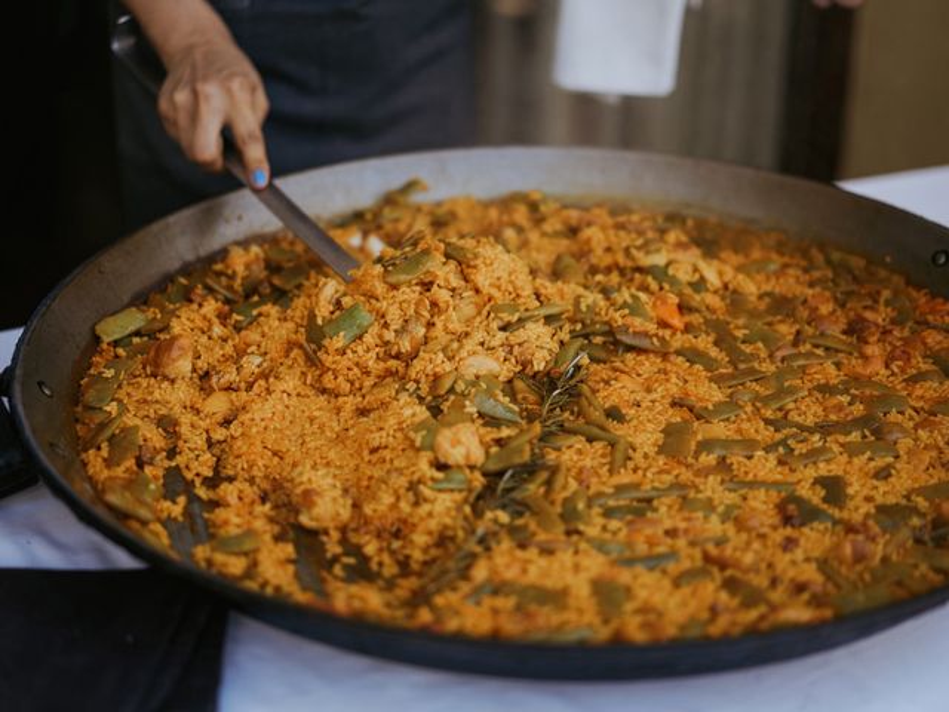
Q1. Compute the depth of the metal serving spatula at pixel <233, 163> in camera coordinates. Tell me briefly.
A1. The distance from the camera to the metal serving spatula at pixel <233, 163> is 1.5m.

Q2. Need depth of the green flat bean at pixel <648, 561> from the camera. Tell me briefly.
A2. The depth of the green flat bean at pixel <648, 561> is 1.2m.

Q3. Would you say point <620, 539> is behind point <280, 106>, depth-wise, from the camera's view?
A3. No

